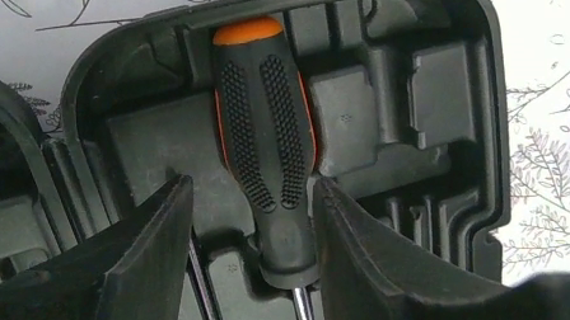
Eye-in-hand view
How far would the fingers have to move in a straight line to touch the case at (400, 55)?
=> 73 millimetres
What distance separates the screwdriver at (264, 113) from the camera?
=> 158 millimetres
What is the lateral distance, with direction, from the gripper tips to the screwdriver at (264, 113)?
=> right by 4 millimetres
